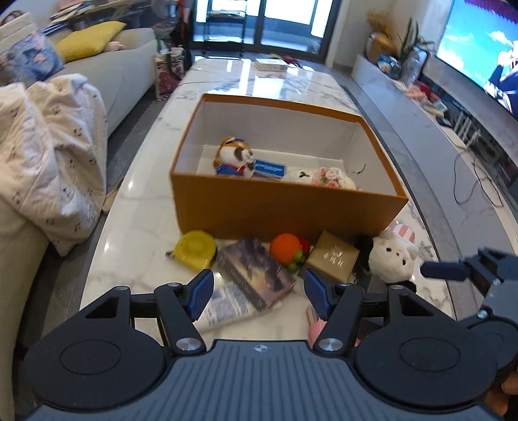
### Relative to the camera, where is the dark printed book? Axes are x right, y down, z forward; units are centimetres.
(-1.6, 5.5, 28.2)

### Report x, y, z in centimetres for the sailor dog plush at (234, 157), relative to the camera, with axes x right, y down, z forward.
(-4.0, -9.1, 35.9)

